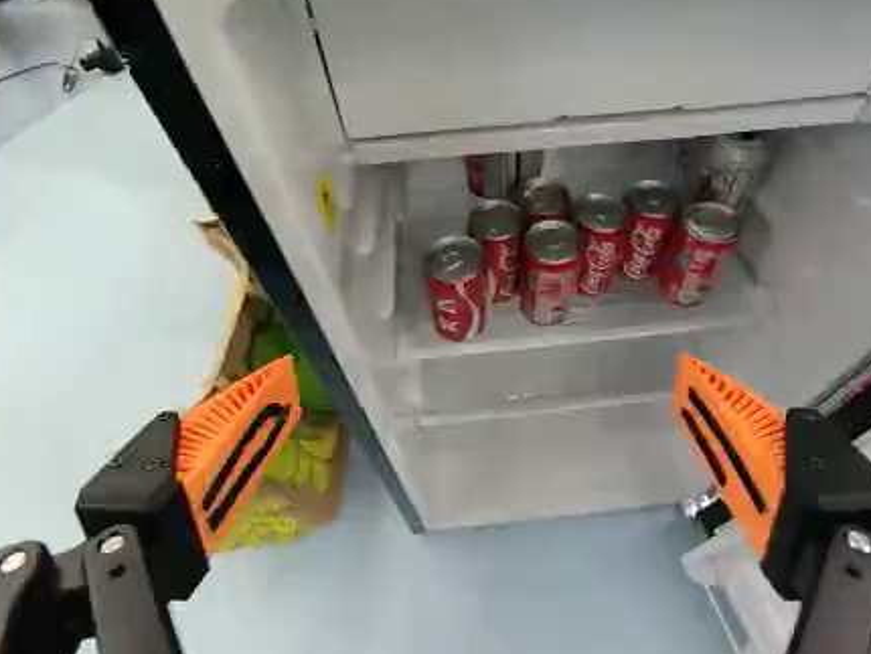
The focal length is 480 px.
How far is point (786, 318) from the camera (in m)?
0.490
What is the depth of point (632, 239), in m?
0.492
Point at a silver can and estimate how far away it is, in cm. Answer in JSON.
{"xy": [734, 165], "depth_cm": 45.7}
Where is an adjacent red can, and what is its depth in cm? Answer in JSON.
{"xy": [454, 260], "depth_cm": 43.4}
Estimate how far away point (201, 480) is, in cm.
12.2
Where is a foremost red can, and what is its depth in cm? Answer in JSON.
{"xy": [653, 199], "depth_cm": 47.8}
